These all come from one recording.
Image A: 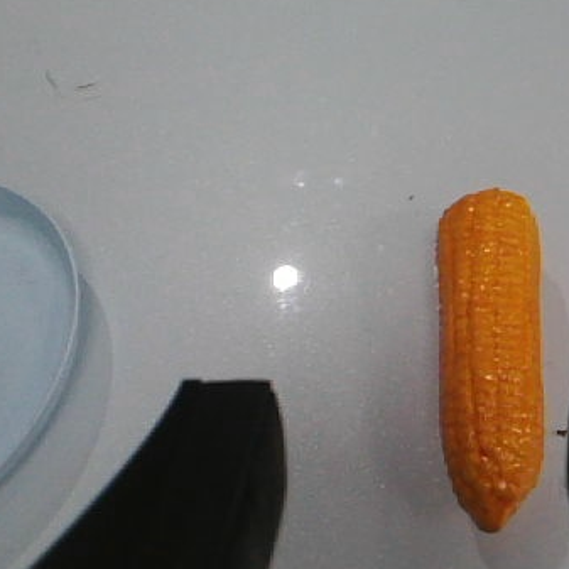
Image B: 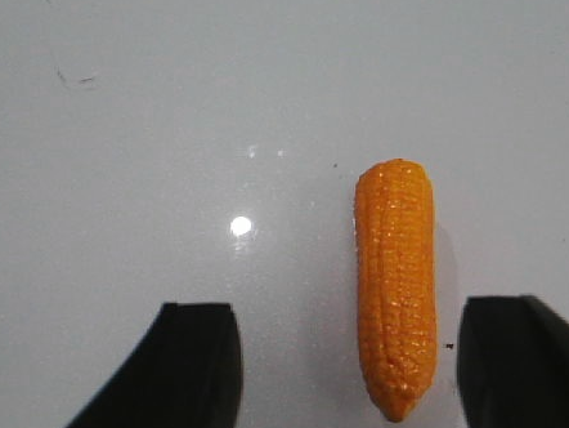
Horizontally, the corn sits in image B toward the right.
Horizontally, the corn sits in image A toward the right.
